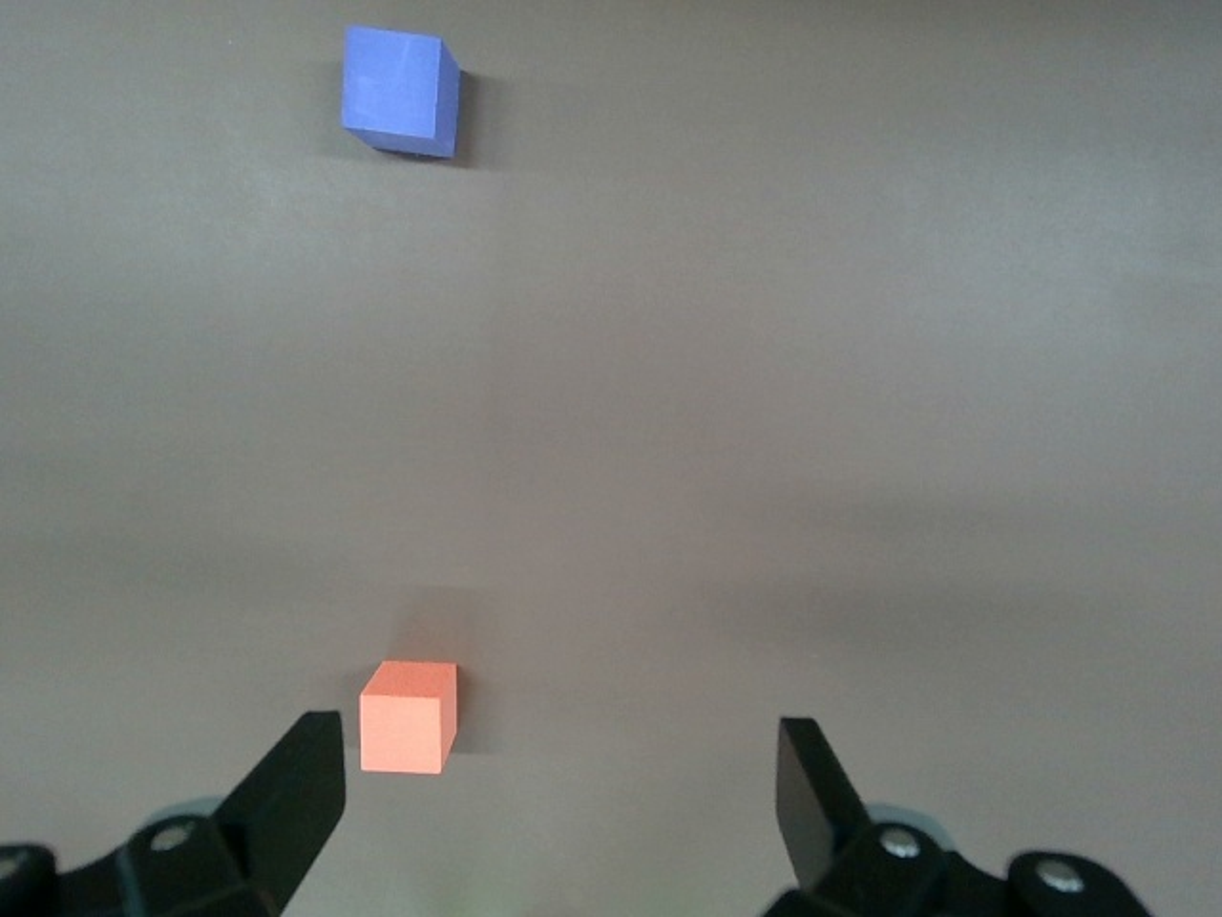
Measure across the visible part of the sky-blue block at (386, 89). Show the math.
Actual span ≈ 7.2 cm
Edges: (345, 86), (457, 96)
Span in pixels = √((457 - 345)² + (96 - 86)²) = 112 px
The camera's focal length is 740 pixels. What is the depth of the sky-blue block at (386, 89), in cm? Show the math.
Depth = focal length × actual span / span in pixels = 740 × 7.2 / 112 = 47.6 cm
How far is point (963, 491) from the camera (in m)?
0.58
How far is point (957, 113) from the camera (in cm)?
52.9
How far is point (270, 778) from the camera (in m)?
0.12
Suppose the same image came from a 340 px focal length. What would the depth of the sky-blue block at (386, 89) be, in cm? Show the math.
Depth = focal length × actual span / span in pixels = 340 × 7.2 / 112 = 21.9 cm
